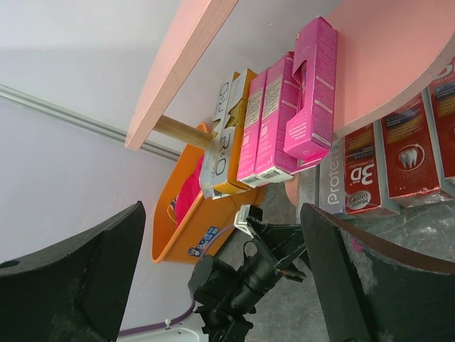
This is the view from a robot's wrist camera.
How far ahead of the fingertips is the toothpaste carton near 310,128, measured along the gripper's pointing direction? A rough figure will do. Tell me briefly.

Close to 119 millimetres.

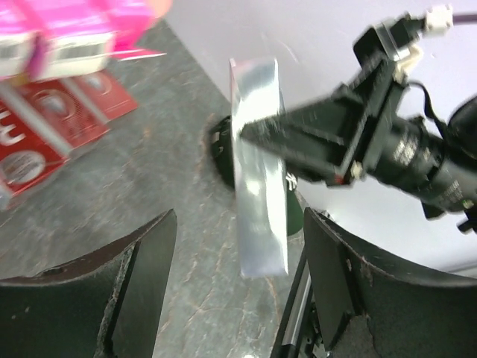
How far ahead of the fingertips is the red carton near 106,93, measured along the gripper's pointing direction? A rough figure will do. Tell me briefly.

Close to 211 millimetres.

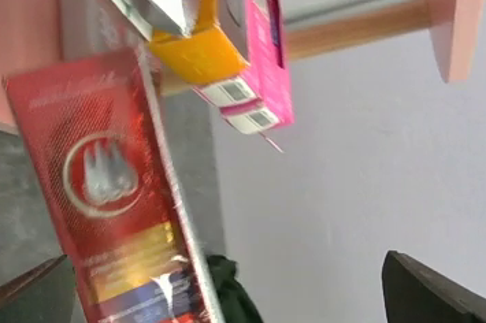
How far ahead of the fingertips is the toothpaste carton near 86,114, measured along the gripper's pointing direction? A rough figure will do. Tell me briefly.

Close to 82 millimetres.

